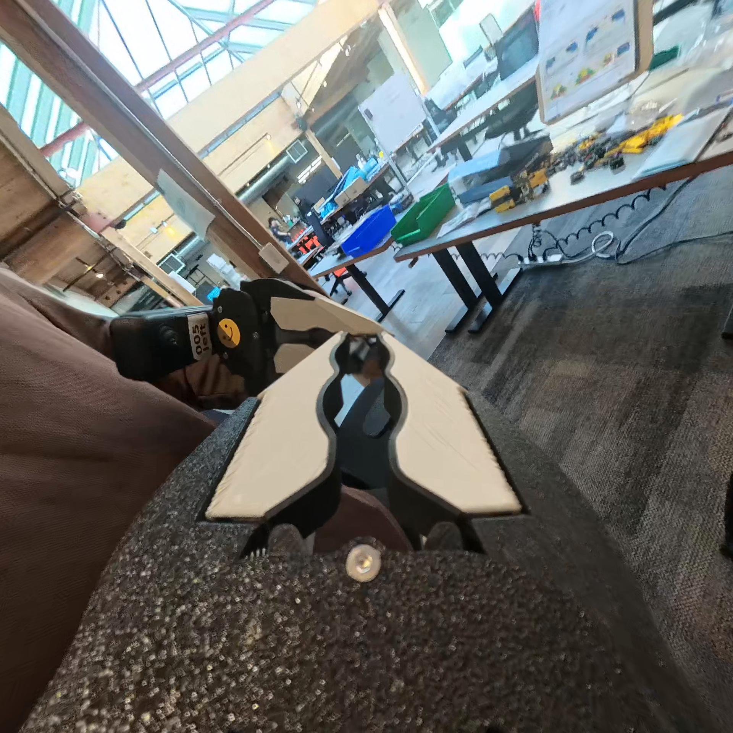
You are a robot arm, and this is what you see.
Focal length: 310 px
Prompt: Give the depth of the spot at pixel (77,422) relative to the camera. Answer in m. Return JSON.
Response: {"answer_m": 0.231}

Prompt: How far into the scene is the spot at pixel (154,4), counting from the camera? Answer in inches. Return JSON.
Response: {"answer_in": 170.1}

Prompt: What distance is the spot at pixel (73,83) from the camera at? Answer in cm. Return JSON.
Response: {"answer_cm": 99.6}

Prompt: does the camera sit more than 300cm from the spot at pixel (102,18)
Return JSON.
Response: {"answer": true}

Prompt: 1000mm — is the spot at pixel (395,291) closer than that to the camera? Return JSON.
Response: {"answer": false}

